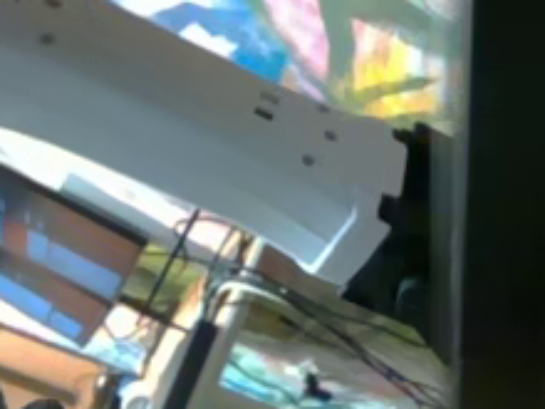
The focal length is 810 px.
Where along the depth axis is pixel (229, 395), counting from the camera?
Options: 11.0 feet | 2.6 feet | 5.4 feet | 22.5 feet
5.4 feet
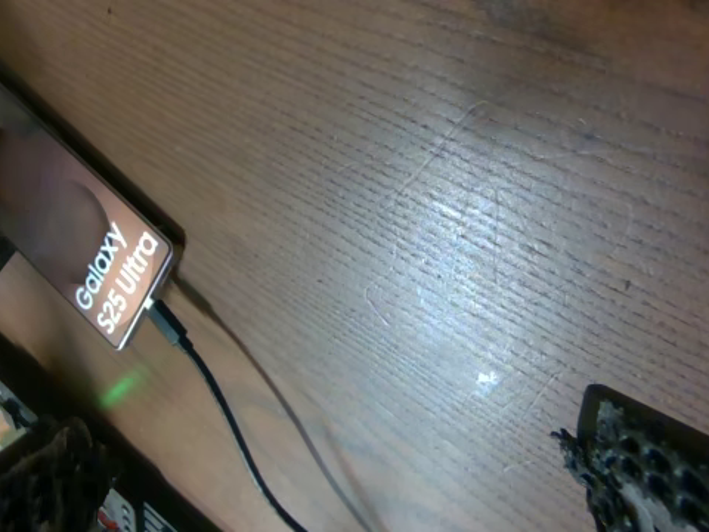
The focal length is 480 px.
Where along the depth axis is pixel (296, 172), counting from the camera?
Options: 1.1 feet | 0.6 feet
0.6 feet
